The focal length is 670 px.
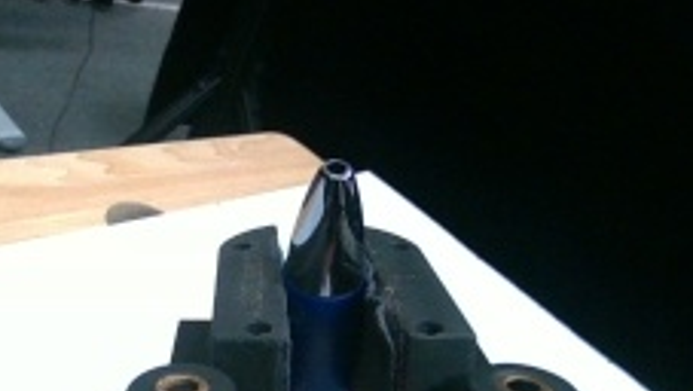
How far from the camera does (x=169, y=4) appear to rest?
110.46 inches

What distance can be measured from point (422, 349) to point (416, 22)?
4.247 ft

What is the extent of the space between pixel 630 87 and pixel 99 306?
39.83 inches

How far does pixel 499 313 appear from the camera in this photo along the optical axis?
1.674ft

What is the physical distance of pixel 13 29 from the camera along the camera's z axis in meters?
1.966

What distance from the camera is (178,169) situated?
0.505 metres

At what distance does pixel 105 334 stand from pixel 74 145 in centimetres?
143.1

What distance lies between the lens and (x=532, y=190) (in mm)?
1224

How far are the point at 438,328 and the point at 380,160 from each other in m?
1.319

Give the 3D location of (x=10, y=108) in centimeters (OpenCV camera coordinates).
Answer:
(-84.2, -22.2, 159.1)

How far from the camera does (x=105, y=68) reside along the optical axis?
2029mm

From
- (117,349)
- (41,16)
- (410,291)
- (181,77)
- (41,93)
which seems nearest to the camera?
(410,291)

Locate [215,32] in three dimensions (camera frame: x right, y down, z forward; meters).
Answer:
(-0.299, -0.366, 1.508)

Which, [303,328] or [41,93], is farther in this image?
[41,93]

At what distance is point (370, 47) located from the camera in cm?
138.2

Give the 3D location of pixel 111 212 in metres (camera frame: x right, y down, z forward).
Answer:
(-0.154, 0.010, 0.420)

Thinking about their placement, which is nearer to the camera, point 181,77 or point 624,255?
point 624,255

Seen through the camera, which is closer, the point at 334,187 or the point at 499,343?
the point at 334,187

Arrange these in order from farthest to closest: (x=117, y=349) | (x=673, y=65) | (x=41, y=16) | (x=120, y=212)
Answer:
(x=41, y=16) → (x=673, y=65) → (x=120, y=212) → (x=117, y=349)

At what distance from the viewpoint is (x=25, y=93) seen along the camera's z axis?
5.552ft

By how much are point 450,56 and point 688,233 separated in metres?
0.497

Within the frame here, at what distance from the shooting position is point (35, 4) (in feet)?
7.145

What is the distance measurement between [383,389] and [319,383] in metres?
0.017
